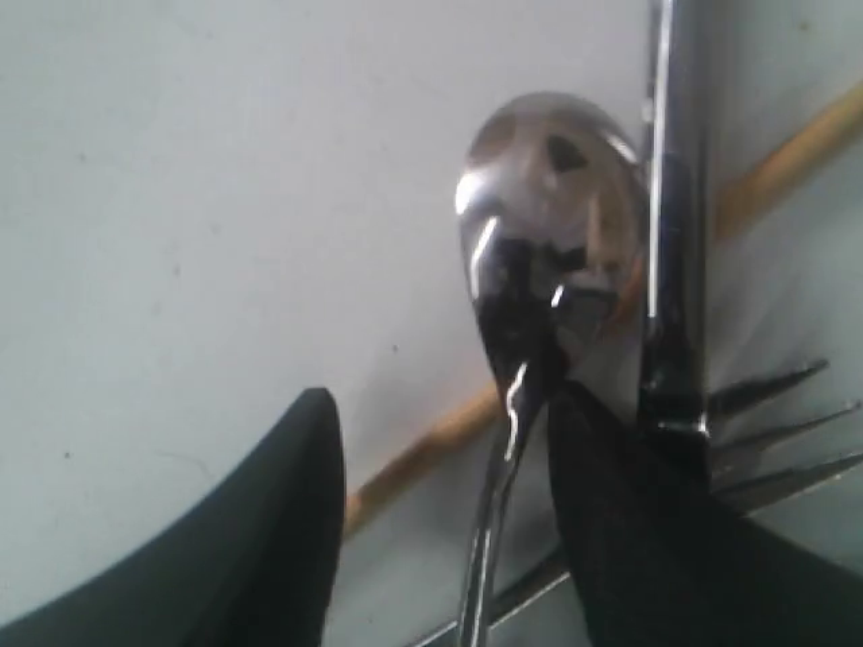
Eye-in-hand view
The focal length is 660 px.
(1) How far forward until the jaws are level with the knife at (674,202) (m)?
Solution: 0.006 metres.
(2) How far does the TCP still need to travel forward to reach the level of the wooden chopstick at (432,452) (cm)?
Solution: 1.0 centimetres.
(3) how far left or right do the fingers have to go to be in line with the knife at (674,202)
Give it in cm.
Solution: 4.1 centimetres right.
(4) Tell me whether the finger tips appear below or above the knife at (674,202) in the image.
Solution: Below.
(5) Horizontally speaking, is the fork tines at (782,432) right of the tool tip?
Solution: Yes.
